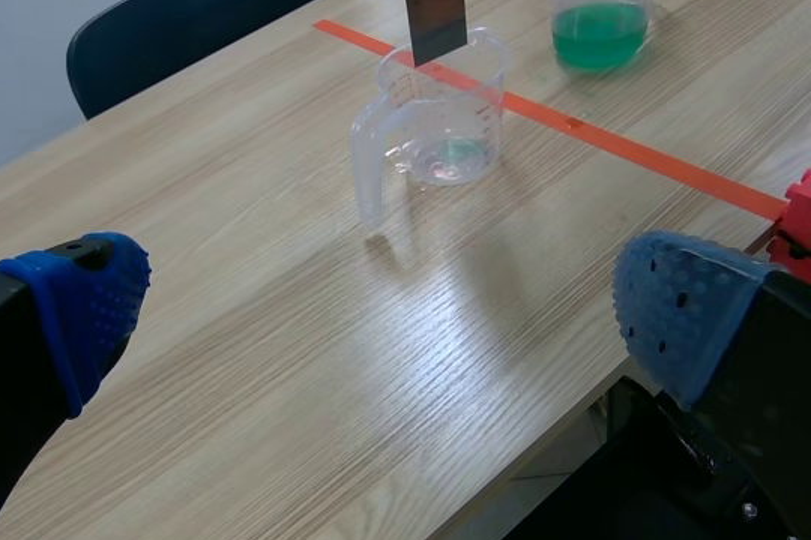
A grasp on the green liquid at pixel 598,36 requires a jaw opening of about 7.3cm.
